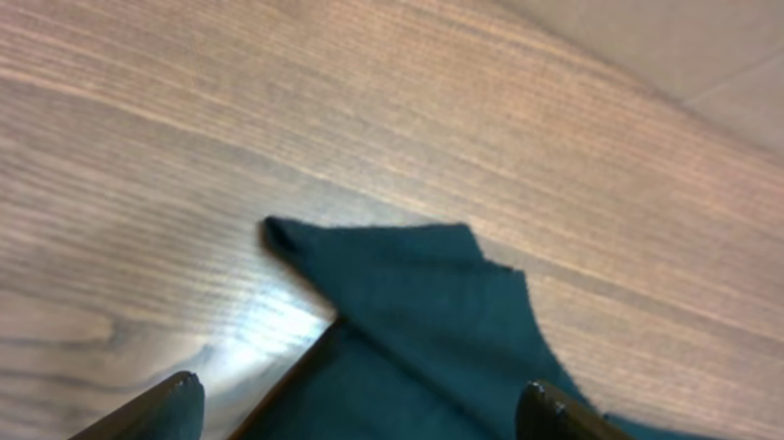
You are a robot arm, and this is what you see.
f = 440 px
* **end effector approach offset of the dark fabric located at (391, 411):** 8.0 cm
* **fingertip line-up move for the dark fabric located at (391, 411):** right by 1.4 cm, down by 9.1 cm
